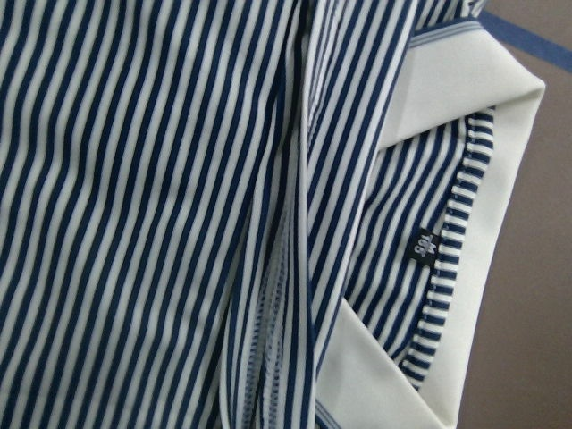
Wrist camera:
Q1. Where in the image do you see a small dark label, and how far from the camera (in millimetres)?
A1. (423, 242), 178 mm

